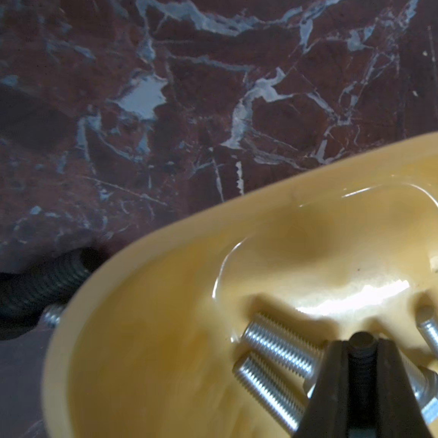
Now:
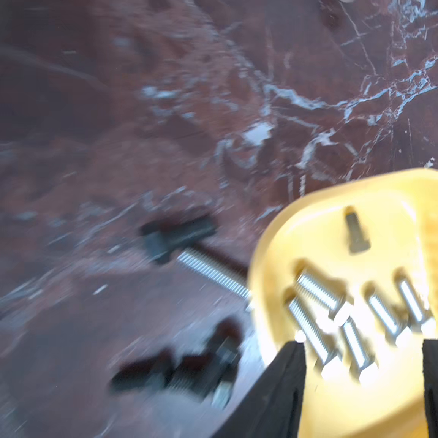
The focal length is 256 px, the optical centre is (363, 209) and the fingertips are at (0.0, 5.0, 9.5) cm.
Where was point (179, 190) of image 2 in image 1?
[34, 212]
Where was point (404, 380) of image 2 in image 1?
out of view
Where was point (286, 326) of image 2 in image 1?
[236, 401]
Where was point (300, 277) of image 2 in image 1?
[248, 329]
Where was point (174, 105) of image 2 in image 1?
out of view
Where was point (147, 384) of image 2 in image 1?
out of view
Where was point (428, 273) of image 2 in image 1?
out of view
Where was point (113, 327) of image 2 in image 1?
out of view
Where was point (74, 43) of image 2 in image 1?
out of view
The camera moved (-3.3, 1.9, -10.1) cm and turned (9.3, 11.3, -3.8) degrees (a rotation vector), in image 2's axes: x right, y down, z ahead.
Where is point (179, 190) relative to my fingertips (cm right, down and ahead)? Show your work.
Same point in image 1: (34, 212)
Lens distortion: small
Corrected for the turn = (34, 212) rotated by (-9.3, -11.3, 3.8) degrees = (-154, 231)
Parallax in x = -154 - 179 = -333 px
Pixels from centre = -154 - 363 = -517 px
Depth = (focal length * move right - pixels from centre * move ahead) / parallax = (256 * (-3.3) - (-517) * (-10.1)) / (-333) = (-844.8 - 5221.7) / (-333) = -6066.5 / (-333) = 18.2 cm
Right of the camera = (x - centre x) * depth / focal length = (179 - 363) * 18.2 / 256 = -13.1 cm
Down from the camera = (y - centre y) * depth / focal length = (190 - 209) * 18.2 / 256 = -1.4 cm
From the fingertips = (right, down, depth) - fingertips = (-13.1, -1.4, 18.2) - (0.0, 5.0, 9.5) = (-13.1, -6.4, 8.7) cm
Would closing now pinch that exact spot? no
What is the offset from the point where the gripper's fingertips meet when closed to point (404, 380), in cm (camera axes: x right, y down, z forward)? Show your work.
Same point in image 1: out of view, so can't triangulate
Depth ~ 25.3 cm
Right of the camera ~ 4.1 cm
Down from the camera ~ 15.9 cm
From the fingertips = (right, down, depth) - fingertips = (4.1, 15.9, 25.3) - (0.0, 5.0, 9.5) = (4.1, 10.9, 15.8) cm
Would closing now pinch that exact spot? no
